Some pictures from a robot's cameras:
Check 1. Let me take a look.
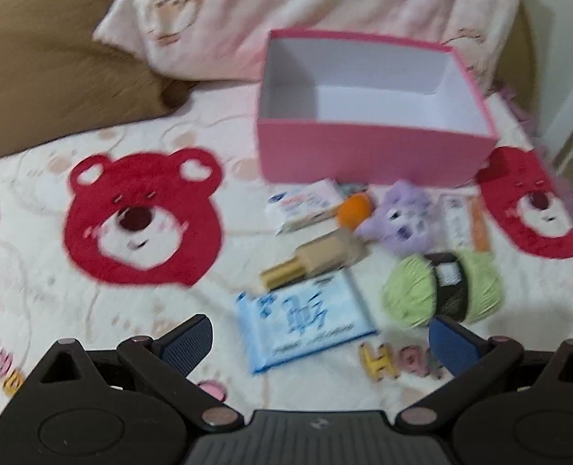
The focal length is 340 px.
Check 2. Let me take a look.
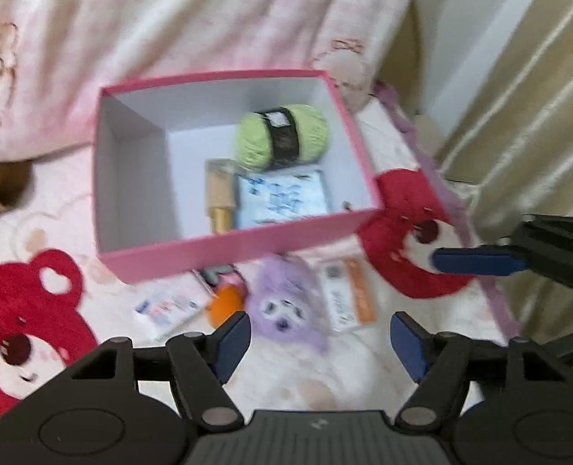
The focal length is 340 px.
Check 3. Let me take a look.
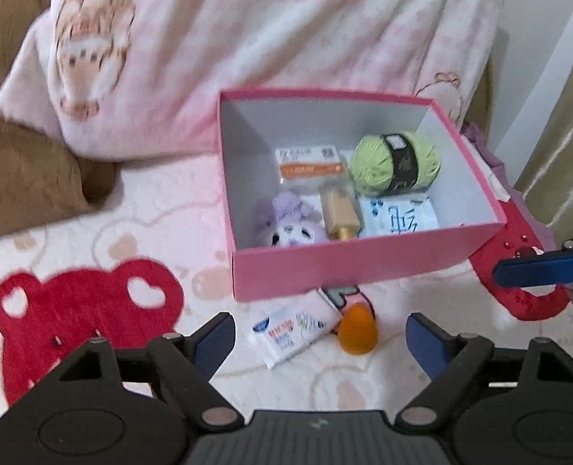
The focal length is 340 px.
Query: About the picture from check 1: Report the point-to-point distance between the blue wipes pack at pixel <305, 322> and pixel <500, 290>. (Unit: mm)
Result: Close to 209 millimeters.
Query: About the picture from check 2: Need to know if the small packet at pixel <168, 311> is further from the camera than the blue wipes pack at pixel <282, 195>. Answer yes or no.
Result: no
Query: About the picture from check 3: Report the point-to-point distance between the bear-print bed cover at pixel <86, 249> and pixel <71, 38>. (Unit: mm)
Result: That's roughly 234 millimeters.
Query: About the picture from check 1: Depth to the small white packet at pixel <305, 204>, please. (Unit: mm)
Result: It's about 404 millimeters away.
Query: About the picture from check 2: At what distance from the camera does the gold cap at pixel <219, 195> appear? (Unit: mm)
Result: 395 millimeters.
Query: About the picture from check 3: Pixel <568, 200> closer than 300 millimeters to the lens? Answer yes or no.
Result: no
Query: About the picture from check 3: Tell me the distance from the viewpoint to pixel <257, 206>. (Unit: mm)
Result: Maybe 397 millimeters.
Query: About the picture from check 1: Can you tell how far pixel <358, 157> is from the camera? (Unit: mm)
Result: Depth: 386 millimeters.
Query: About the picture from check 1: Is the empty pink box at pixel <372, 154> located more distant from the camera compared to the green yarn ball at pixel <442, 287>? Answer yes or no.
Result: yes
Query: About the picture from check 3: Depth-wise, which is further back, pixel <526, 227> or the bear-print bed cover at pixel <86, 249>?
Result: pixel <526, 227>
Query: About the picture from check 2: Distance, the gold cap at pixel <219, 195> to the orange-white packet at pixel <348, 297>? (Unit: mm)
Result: 191 millimeters
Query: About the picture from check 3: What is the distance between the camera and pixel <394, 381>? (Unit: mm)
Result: 314 millimeters.
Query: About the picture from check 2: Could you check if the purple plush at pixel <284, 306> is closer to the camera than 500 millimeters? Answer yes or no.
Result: yes
